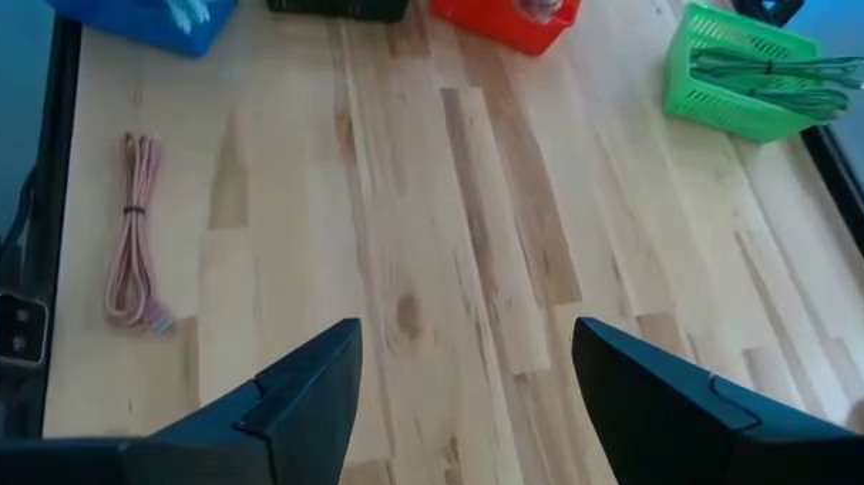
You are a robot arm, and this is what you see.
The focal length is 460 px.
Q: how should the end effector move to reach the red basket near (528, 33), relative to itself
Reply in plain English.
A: To land the fingertips on the red basket near (528, 33), translate the gripper 0.085 m right, 0.103 m up and 0.414 m forward.
